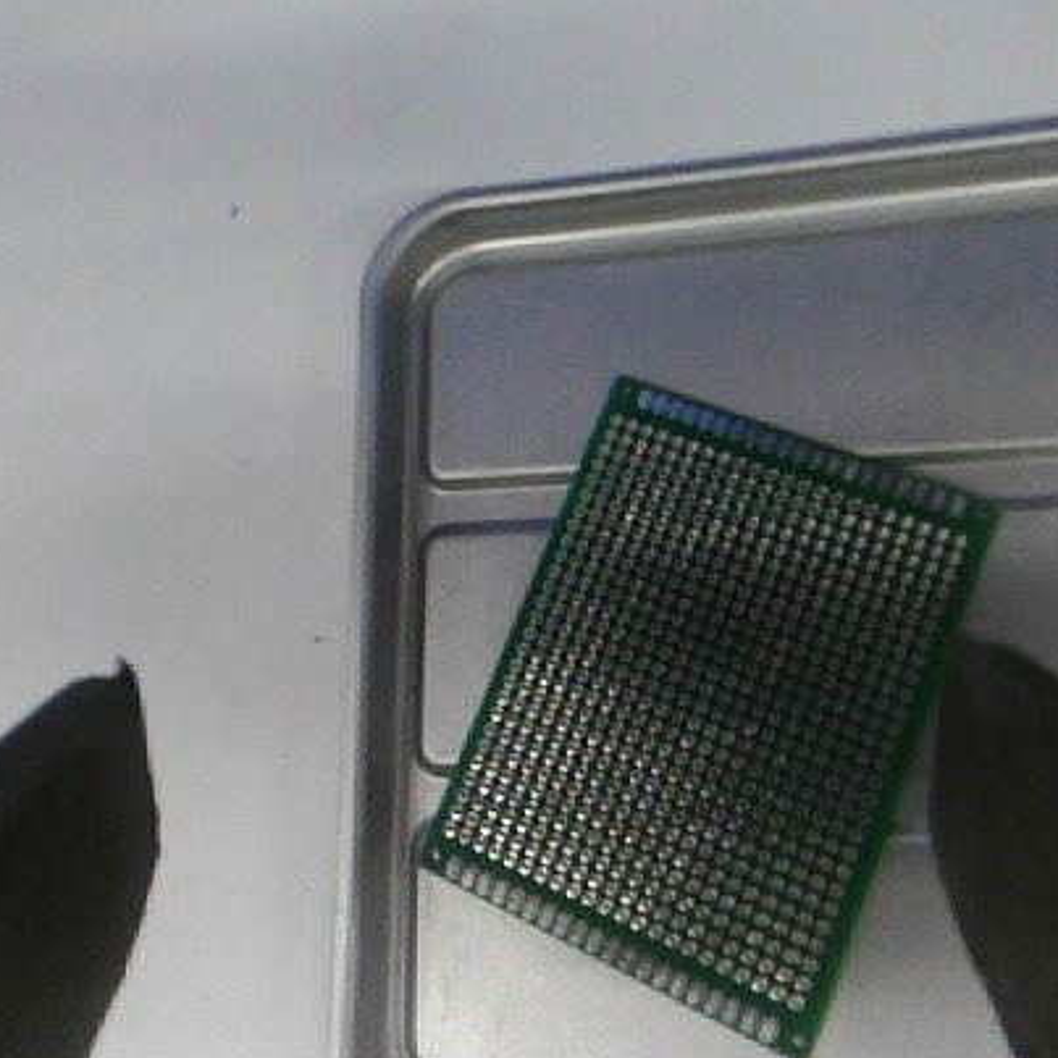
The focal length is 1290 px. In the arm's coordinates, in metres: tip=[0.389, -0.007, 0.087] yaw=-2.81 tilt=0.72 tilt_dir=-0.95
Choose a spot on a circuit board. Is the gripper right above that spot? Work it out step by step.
Circuit board: at (715, 710)
Where the gripper would land: (679, 786)
Offset right in the picture ≈ 0.006 m
Offset up in the picture ≈ 0.011 m
Picture right, in the arm's axes = (cos(yaw), sin(yaw)) = (cos(-2.81), sin(-2.81)) = (-0.946, -0.326)
Picture up, in the arm's axes = (-sin(yaw), cos(yaw)) = (0.326, -0.946)
Move = offset right × picture right + offset up × picture up = 0.006 × (-0.946, -0.326) + 0.011 × (0.326, -0.946) = (-0.002, -0.012) m
Goal = tip + move = (0.389, -0.007) + (-0.002, -0.012) = (0.387, -0.019) m
Distance to move = √((-0.002)² + (-0.012)²) = 0.012 m
Lined up (within 0.02 m)? 0.012 < 0.02, so yes
